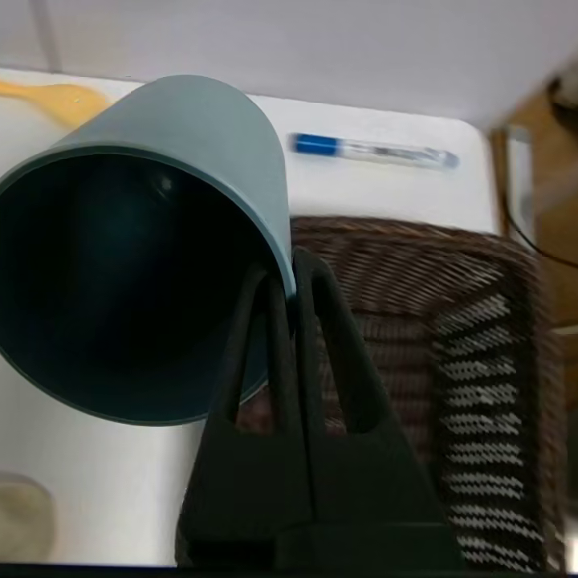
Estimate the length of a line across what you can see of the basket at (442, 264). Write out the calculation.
True span ≈ 22.6 cm
Opposite edges: (400, 221), (563, 527)
Span in pixels = √((563 - 400)² + (527 - 221)²) = 347 px
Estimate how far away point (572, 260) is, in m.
1.130
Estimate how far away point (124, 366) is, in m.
0.146
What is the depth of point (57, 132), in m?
0.443
